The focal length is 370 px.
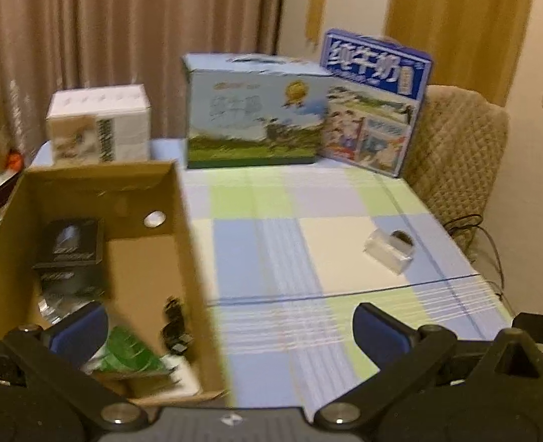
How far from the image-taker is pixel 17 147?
1.45 m

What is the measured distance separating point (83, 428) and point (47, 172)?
0.46m

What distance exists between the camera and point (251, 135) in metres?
0.71

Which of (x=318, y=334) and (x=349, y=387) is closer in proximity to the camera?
(x=349, y=387)

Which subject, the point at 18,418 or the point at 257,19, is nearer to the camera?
the point at 18,418

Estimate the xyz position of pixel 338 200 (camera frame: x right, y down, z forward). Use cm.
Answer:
(12.9, -3.9, 71.3)

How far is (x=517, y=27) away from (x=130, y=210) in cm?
113.2

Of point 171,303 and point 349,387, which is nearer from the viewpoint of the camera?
point 349,387

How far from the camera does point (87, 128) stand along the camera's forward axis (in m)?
0.58

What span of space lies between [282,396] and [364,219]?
1.263 feet

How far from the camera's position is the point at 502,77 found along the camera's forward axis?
914 mm

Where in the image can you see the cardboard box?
[186, 248]

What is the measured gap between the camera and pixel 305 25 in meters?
1.17

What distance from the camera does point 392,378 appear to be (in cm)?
7.4

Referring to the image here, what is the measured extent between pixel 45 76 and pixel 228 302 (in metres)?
1.47

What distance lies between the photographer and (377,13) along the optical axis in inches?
30.48

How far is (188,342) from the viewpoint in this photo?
0.37 meters

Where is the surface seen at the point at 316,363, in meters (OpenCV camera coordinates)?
(0.056, 0.169, 0.422)
